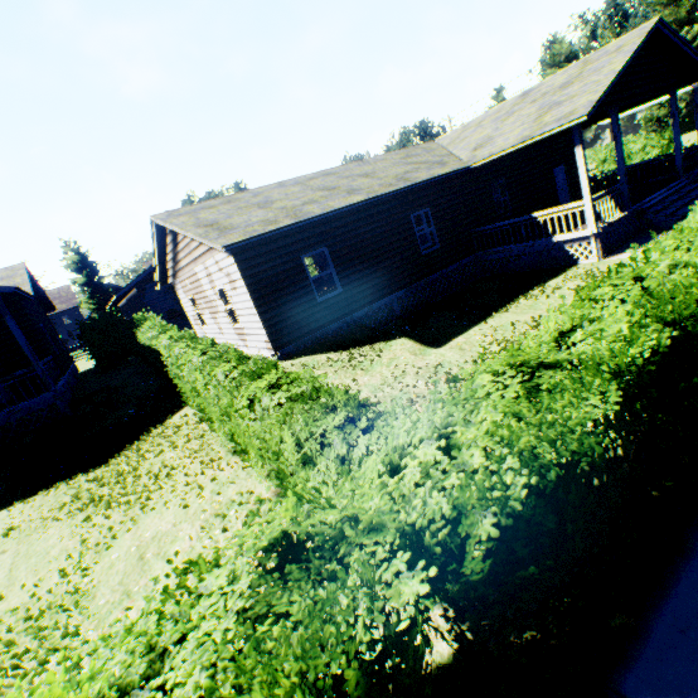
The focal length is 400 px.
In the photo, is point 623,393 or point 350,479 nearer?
point 623,393

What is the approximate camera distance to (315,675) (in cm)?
192

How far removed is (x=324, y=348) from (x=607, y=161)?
126 ft

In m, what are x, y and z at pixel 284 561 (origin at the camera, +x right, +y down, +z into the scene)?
(-0.45, 1.46, 2.75)

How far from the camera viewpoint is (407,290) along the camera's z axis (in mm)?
15361

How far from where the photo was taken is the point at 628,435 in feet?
11.2

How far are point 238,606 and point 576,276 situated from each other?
45.0 feet

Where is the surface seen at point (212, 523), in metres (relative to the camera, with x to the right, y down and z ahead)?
(-2.28, 2.91, 6.71)

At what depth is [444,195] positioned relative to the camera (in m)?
16.3

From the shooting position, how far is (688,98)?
2733 inches

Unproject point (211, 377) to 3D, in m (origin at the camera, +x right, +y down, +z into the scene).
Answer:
(-3.06, 0.64, 8.99)

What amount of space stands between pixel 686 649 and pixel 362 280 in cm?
1258

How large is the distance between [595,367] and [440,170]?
13.6 metres

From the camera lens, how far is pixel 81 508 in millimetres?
8395

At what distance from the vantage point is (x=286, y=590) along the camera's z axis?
251 centimetres

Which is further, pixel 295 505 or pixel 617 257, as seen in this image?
pixel 617 257

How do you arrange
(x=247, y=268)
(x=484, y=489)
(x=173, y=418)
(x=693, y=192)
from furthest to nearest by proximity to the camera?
1. (x=693, y=192)
2. (x=247, y=268)
3. (x=173, y=418)
4. (x=484, y=489)

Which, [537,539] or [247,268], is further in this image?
[247,268]

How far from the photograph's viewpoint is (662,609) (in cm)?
315

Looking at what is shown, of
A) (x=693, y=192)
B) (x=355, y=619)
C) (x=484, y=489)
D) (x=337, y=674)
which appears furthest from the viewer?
(x=693, y=192)

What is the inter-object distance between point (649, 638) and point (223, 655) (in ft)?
10.4

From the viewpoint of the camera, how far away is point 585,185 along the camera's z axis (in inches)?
506

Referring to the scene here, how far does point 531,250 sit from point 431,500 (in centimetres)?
1502
